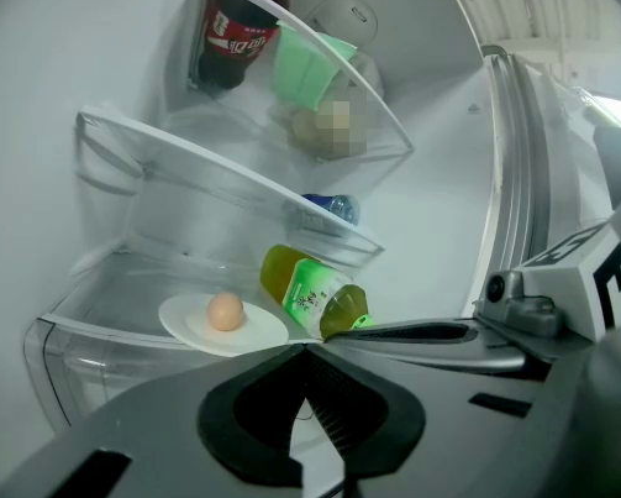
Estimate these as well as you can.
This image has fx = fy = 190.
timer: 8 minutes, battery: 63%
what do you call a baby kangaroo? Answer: a joey
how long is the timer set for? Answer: the timer is set for 8 minutes.
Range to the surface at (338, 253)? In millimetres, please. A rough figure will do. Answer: 381
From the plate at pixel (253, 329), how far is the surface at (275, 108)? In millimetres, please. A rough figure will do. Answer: 481
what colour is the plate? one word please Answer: white
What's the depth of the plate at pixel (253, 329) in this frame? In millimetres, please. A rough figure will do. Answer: 216
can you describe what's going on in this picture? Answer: a gripper is reaching toward the inside of a mostly empty fridge with white walls and a few shelves. there's an egg on a plate and a bottle with a green label lying next to it, with another bottle lying on the shelf above. higher up there's a dark bottle with a red label and a pale green container.
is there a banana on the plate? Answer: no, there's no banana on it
